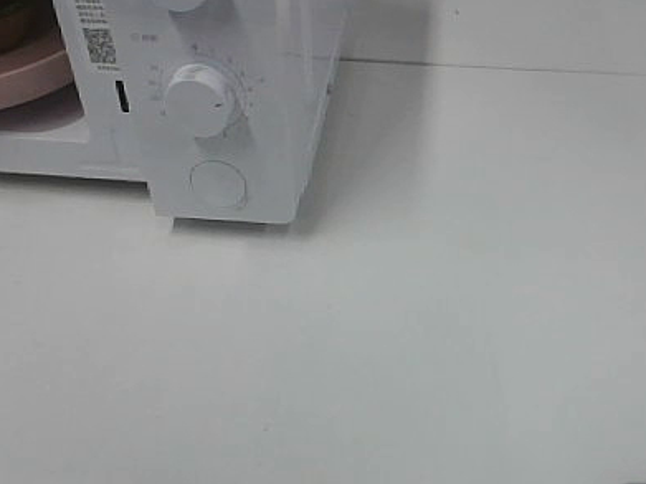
The true width of the round button at [220, 184] is 0.033 m.
